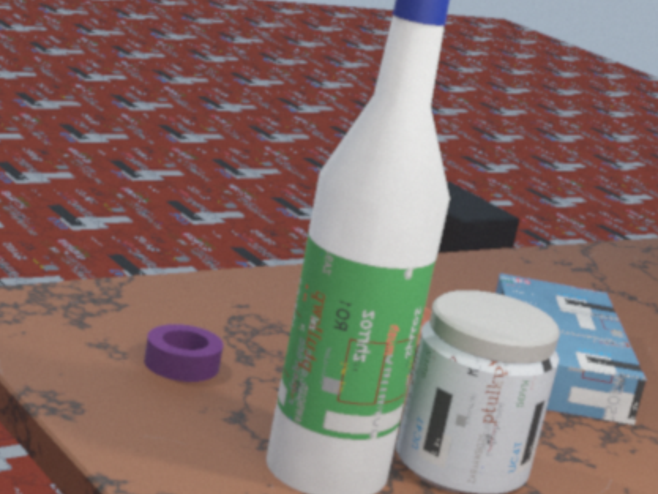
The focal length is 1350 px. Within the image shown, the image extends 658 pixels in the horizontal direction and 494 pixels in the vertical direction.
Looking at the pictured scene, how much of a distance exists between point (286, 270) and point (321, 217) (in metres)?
0.388

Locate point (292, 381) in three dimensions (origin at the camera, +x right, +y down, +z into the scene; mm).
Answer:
(-21, 79, 799)

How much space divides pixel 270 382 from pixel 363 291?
20.2 centimetres

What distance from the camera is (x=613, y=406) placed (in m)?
0.975

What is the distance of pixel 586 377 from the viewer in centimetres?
96.9

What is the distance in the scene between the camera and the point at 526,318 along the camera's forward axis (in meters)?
0.843

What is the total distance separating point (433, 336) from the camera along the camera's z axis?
82.9 centimetres

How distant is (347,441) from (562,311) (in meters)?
0.334

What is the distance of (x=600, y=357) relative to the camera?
39.04 inches

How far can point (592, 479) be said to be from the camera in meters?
0.888

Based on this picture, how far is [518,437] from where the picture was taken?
82.5 cm

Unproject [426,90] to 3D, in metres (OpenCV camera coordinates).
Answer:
(0.055, -0.087, 0.751)

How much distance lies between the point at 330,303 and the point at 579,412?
0.291m

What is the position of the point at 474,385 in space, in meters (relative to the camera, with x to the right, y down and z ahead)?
(0.087, 0.084, 0.808)

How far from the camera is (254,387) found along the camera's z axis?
36.59 inches

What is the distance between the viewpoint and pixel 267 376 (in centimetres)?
95.0
